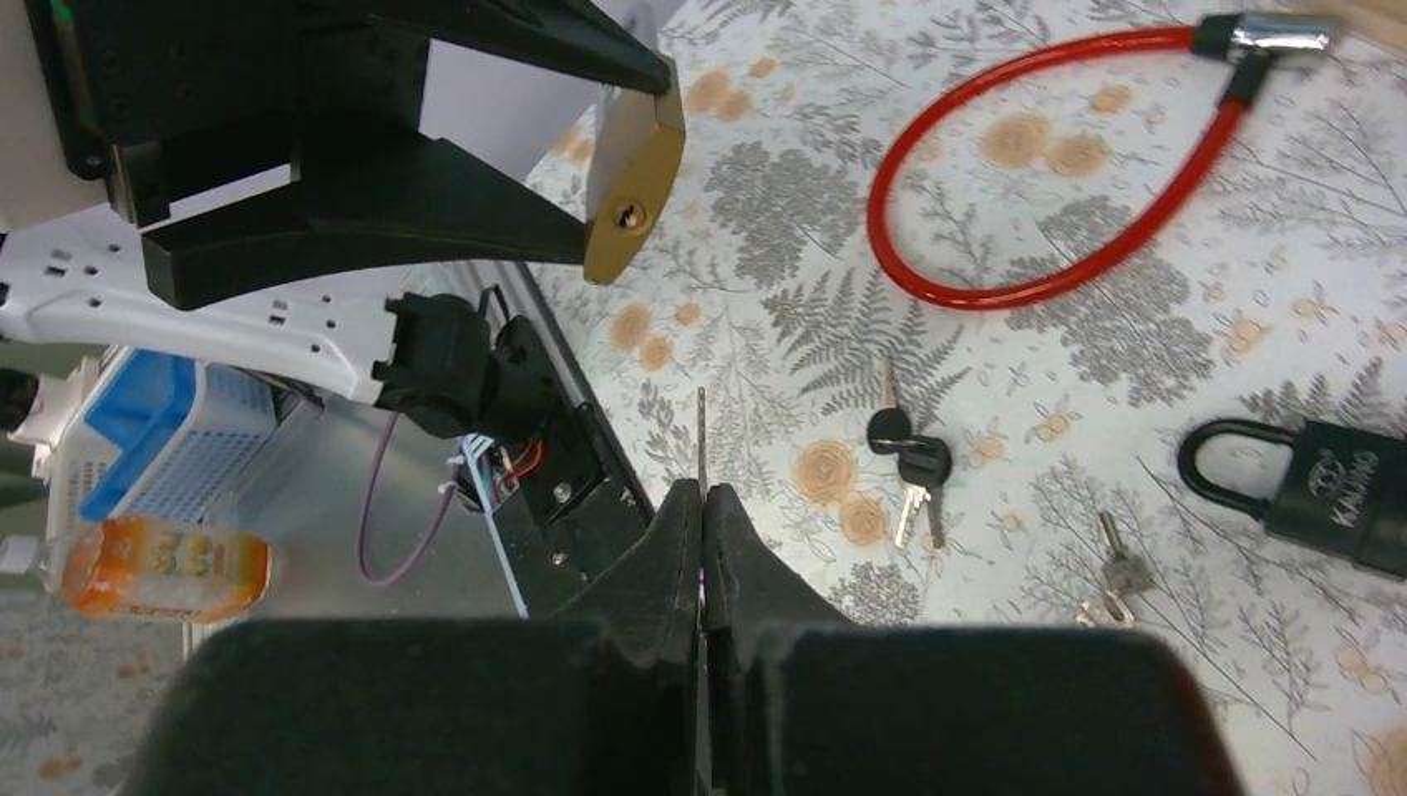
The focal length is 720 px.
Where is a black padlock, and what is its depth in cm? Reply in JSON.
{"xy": [1336, 509], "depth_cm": 28.7}
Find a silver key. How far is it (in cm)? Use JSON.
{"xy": [1125, 567], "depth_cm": 34.0}
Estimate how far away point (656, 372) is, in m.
0.55
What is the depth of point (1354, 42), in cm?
35.9
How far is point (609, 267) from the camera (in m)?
0.22
